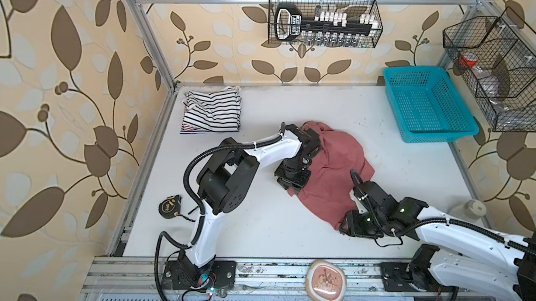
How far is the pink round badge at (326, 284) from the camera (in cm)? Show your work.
Edges: (305, 284), (346, 284)
Actual size ≈ 10.8 cm
Size in the image = 346 - 305 = 41 px
Focal length ≈ 270 px
Distance from the camera = focal length × actual size / size in the image = 270 × 10.8 / 41 = 71.1 cm
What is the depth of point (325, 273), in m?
0.734
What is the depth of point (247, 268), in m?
0.769
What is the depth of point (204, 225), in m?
0.583
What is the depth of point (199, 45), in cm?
110.2
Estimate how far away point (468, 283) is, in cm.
56.1
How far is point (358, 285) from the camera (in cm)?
74.3
